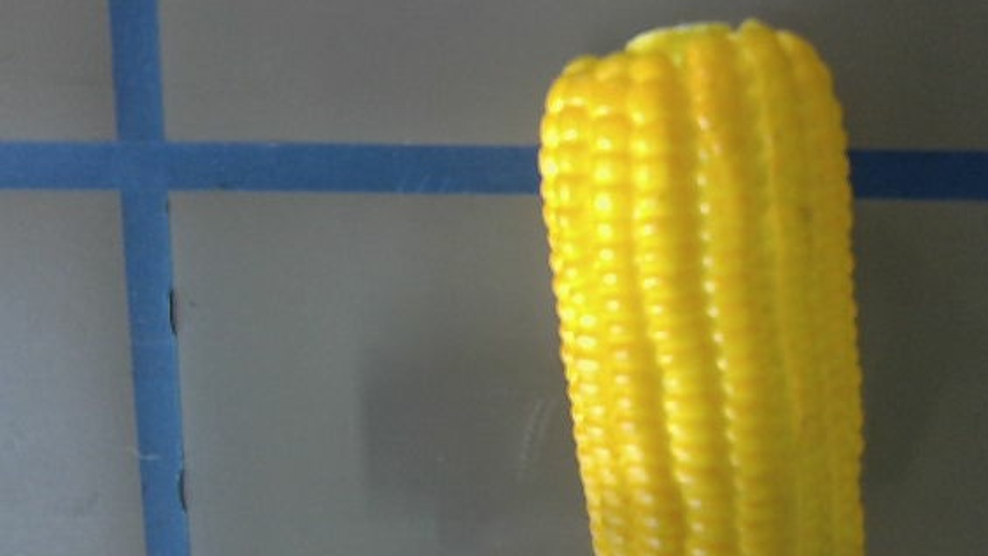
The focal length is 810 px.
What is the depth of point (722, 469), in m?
0.13
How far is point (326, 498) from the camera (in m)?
0.18
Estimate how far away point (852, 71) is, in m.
0.16
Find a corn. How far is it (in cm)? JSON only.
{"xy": [694, 167], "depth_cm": 12.1}
